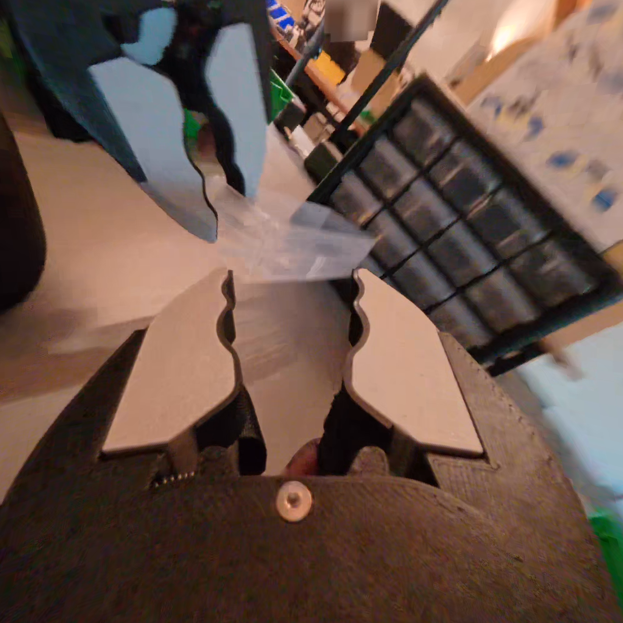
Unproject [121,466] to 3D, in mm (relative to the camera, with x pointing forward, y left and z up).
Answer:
(58, 37, -29)

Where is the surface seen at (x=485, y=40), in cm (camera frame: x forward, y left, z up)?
(383.0, -221.1, 351.2)

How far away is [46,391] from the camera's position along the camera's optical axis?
0.14 meters

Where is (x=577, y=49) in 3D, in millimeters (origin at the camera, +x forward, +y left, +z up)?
(416, -362, 361)

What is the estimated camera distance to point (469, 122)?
27.8cm

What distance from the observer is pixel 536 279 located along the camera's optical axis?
0.973ft

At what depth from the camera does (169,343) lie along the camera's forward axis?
8.4cm

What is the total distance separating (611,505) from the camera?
3595mm

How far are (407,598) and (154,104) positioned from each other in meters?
0.15

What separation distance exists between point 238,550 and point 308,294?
29.8cm

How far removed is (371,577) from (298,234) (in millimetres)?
147

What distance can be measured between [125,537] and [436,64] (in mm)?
5464

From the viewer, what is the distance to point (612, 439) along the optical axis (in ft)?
12.37

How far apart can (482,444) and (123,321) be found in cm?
18.5

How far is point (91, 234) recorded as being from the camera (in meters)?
0.19

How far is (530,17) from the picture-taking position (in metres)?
3.96

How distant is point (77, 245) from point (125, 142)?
109 mm

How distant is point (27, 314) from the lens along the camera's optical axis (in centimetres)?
14.4
